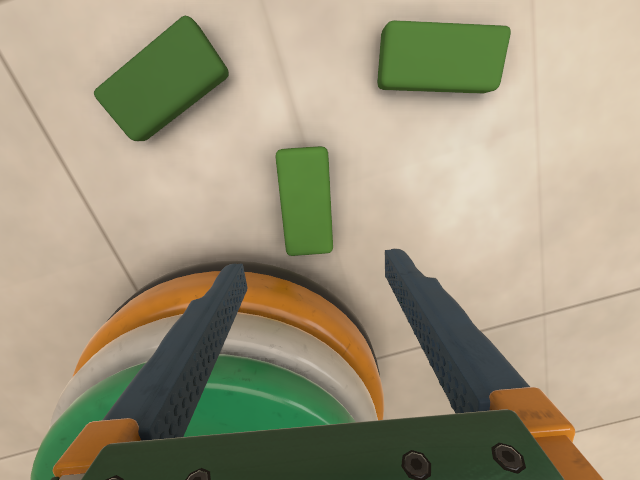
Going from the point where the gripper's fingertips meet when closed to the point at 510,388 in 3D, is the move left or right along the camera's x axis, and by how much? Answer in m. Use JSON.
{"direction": "right", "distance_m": 0.050}

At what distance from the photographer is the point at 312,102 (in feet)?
1.174

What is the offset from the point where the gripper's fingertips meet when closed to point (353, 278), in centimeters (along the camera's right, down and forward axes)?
(5.4, 4.1, 27.3)

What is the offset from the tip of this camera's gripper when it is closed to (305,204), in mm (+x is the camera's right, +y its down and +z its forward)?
(-15, -62, 200)

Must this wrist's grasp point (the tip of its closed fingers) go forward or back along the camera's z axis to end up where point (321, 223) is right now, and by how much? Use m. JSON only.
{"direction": "forward", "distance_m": 0.209}

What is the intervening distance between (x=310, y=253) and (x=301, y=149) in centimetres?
13.4

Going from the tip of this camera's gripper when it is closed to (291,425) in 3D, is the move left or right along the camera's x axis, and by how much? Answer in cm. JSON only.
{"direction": "left", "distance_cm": 2.3}

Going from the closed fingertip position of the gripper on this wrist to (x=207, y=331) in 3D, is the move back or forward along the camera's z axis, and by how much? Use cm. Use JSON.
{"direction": "back", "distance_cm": 5.8}

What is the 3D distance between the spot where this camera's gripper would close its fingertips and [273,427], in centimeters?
18.5

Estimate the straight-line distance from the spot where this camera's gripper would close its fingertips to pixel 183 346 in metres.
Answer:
0.084

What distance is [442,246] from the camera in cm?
42.9

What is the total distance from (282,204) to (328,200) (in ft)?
0.193

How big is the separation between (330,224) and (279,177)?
88 mm

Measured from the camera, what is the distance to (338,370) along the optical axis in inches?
12.14

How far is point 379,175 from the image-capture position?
391 mm

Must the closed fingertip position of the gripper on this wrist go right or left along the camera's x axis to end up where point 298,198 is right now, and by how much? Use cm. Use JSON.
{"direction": "left", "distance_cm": 2.4}

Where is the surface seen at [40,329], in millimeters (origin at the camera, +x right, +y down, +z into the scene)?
(-432, 138, 447)

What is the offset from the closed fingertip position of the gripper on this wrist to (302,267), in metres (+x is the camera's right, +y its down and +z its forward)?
(-0.023, 0.024, 0.263)

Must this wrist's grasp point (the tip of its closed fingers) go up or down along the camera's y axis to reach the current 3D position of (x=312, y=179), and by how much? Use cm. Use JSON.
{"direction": "up", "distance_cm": 9.2}

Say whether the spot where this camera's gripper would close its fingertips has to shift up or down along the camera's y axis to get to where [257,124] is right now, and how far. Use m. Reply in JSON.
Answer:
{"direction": "up", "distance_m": 0.162}
